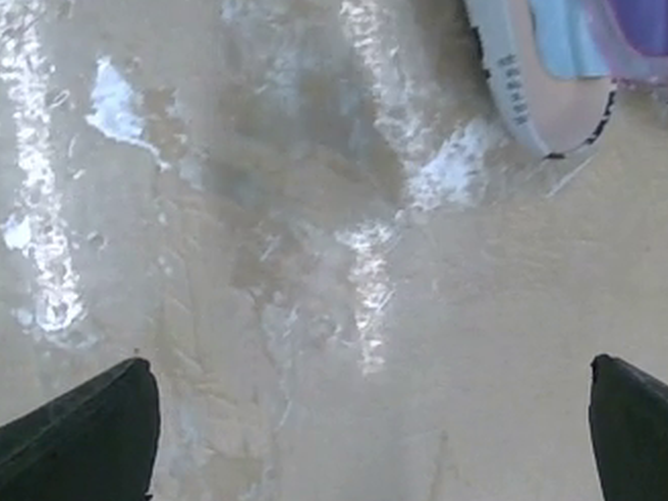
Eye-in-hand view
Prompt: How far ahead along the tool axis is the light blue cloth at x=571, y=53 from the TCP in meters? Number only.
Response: 0.109

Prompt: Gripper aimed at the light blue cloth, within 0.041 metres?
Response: No.

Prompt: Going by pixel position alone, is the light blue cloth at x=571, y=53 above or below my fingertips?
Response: Above.

